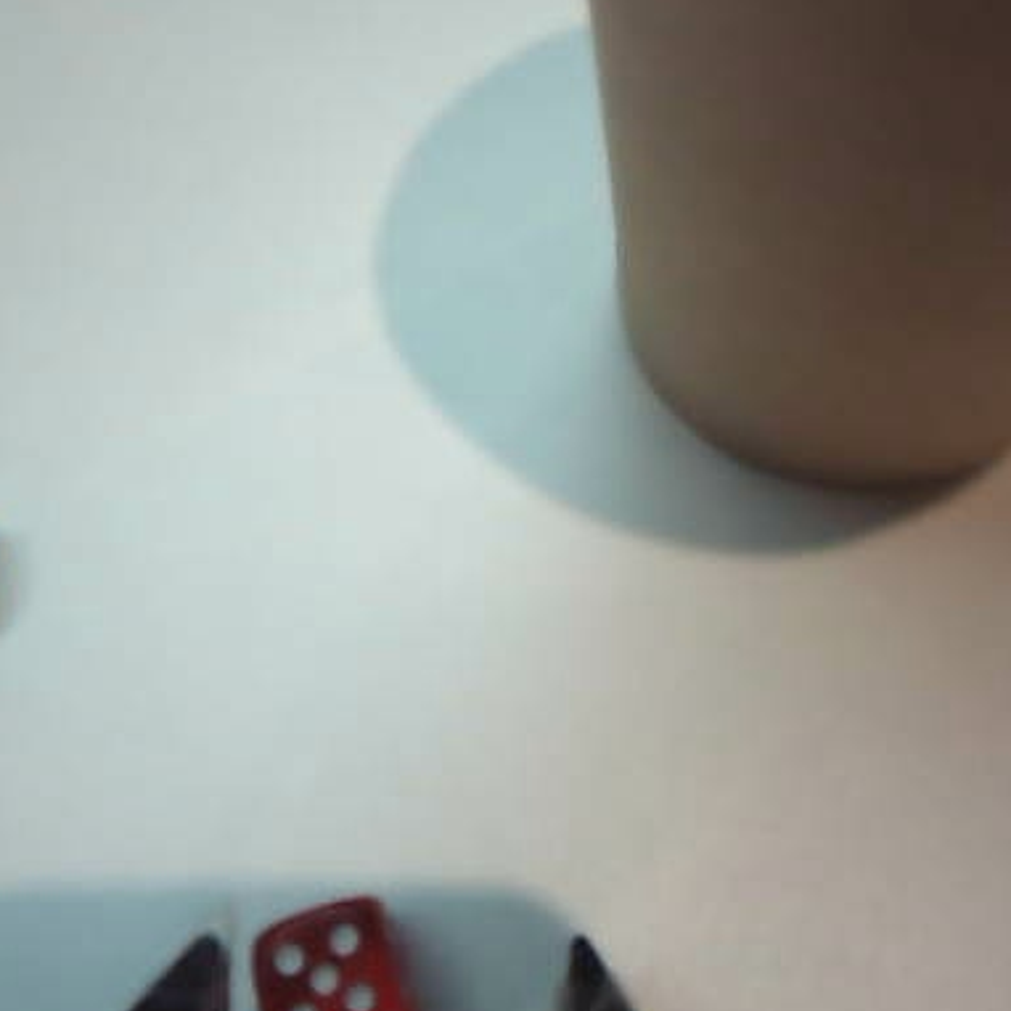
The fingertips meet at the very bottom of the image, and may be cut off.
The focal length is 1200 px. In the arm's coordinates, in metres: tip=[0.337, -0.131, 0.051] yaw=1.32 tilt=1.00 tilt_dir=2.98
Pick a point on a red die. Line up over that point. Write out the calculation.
Red die: at (334, 985)
Going straight down, the gripper lands at: (406, 995)
Offset right in the picture ≈ -0.005 m
Offset up in the picture ≈ 0.001 m
Picture right, in the arm's axes = (cos(yaw), sin(yaw)) = (cos(1.32), sin(1.32)) = (0.248, 0.969)
Picture up, in the arm's axes = (-sin(yaw), cos(yaw)) = (-0.969, 0.248)
Move = offset right * picture right + offset up * picture up = -0.005 * (0.248, 0.969) + 0.001 * (-0.969, 0.248) = (-0.002, -0.005) m
Target = tip + move = (0.337, -0.131) + (-0.002, -0.005) = (0.335, -0.136) m
Length of the move = sqrt((-0.002)^2 + (-0.005)^2) = 0.005 m
Lined up before moving (within 0.02 m)? 0.005 < 0.02, so yes
